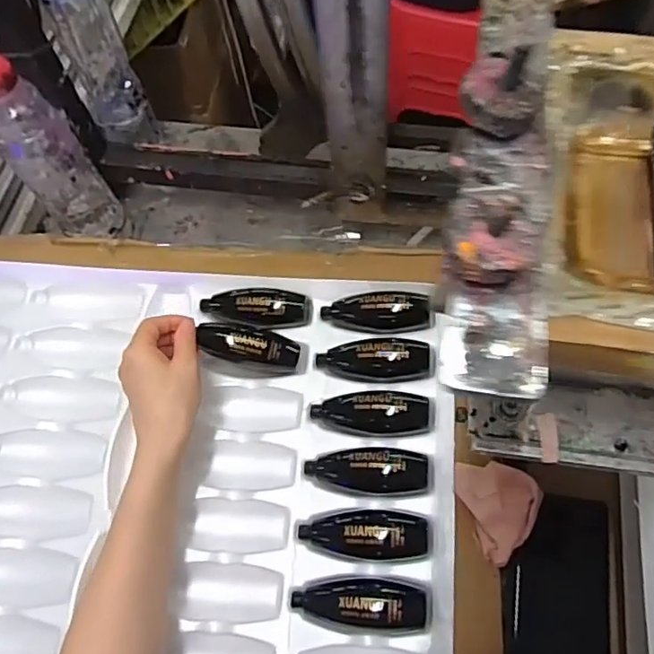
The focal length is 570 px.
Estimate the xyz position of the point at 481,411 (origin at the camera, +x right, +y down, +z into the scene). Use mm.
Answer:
(76, 42, 270)

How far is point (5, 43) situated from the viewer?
49.1 cm

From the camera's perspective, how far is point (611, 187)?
247 mm

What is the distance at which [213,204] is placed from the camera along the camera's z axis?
65.1 cm

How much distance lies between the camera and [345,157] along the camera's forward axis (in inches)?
20.40

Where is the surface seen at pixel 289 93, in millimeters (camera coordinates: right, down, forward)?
(-36, -227, 575)

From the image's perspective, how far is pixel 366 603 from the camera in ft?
1.322

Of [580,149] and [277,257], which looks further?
[277,257]

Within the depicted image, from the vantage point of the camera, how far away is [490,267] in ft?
0.614

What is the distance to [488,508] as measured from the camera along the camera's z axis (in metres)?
0.441

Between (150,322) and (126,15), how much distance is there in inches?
27.36

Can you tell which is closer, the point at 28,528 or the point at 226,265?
the point at 28,528

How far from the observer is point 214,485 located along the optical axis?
476 mm

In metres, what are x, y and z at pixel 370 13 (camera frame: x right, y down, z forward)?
(0.031, -0.215, 0.404)

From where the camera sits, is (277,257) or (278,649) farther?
(277,257)

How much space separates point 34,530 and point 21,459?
0.066 m

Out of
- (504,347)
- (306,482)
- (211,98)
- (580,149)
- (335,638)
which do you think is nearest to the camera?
(504,347)

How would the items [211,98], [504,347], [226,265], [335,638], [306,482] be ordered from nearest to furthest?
1. [504,347]
2. [335,638]
3. [306,482]
4. [226,265]
5. [211,98]

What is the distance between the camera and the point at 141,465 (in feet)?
1.354

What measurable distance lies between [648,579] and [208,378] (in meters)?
0.374

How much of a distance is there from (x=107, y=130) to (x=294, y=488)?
429 millimetres

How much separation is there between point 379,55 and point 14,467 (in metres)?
0.454

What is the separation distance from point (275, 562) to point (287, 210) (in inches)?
14.53
